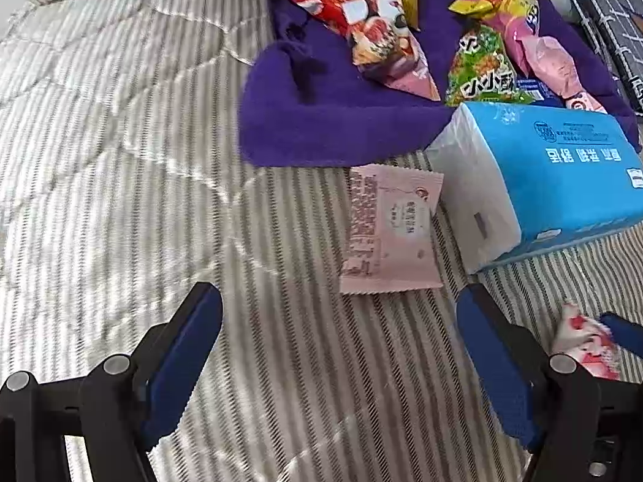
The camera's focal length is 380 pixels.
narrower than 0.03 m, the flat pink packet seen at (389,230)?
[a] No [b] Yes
[a]
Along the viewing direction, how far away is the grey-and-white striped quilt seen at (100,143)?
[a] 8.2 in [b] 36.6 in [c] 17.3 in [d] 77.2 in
[a]
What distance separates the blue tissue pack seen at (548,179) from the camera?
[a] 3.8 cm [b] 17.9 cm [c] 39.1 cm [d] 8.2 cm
[b]
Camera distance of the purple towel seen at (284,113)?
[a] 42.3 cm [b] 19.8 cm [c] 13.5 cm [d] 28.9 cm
[b]
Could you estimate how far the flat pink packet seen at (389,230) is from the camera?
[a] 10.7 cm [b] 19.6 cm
[b]
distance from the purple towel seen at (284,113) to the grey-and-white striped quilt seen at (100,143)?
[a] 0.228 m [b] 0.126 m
[b]
